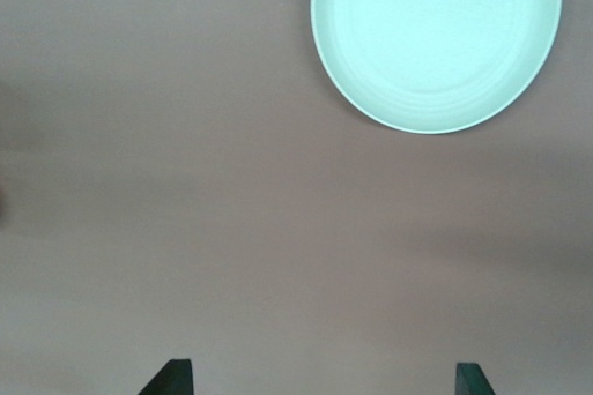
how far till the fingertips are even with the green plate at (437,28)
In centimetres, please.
About 29.1 cm

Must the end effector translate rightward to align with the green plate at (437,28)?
Yes

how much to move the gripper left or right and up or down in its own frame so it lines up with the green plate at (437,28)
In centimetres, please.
9.1 cm to the right and 20.3 cm up

